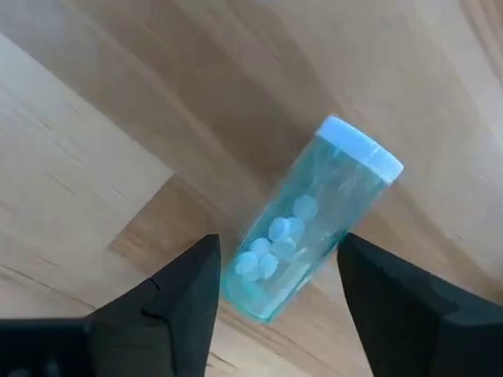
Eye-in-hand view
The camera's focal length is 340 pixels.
viewer distance to the tabletop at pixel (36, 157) (m) = 0.09
the green medicine bottle at pixel (314, 219) distance from the tabletop (m) = 0.08
the green medicine bottle longest dimension (m) = 0.06
